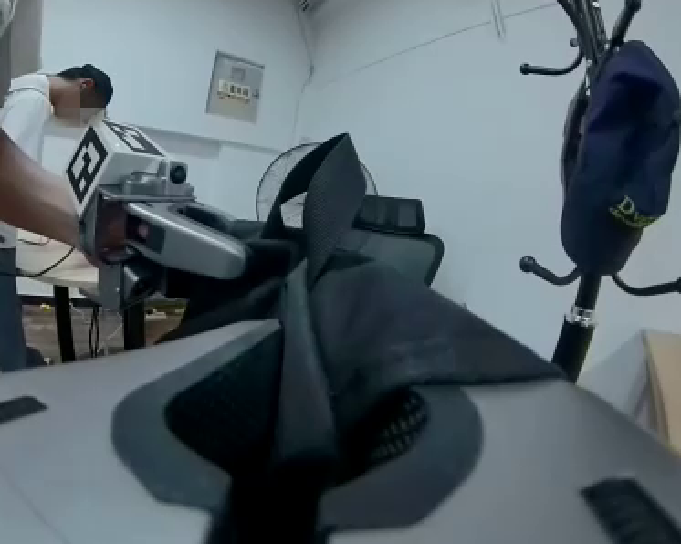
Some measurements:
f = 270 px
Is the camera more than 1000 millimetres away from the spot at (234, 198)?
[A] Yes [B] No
A
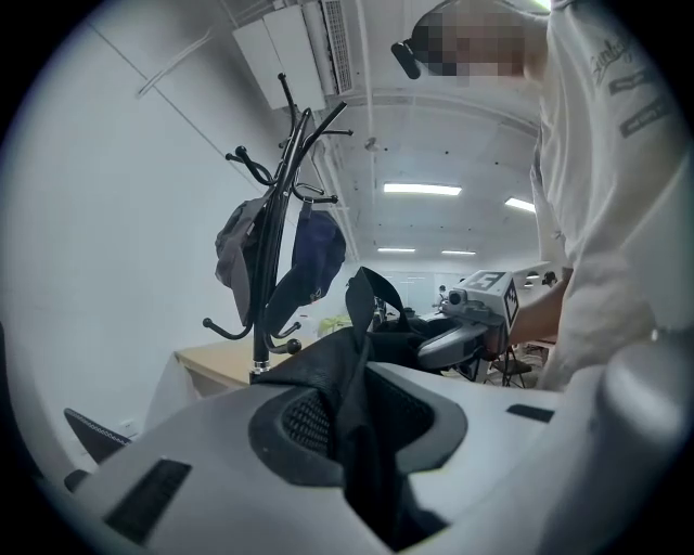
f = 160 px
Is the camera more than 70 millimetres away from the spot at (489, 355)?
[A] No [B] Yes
B
